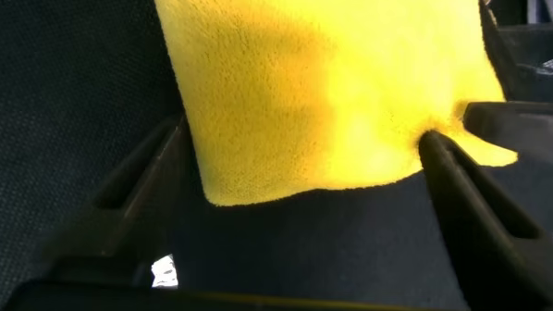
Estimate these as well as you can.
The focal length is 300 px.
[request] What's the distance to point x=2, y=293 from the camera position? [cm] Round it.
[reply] 11
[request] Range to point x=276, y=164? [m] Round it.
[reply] 0.11
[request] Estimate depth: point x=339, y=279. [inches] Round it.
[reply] 8
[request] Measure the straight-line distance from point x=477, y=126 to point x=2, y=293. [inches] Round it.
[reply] 7
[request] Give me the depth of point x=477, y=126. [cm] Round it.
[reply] 11
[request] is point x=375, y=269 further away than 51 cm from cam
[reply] no
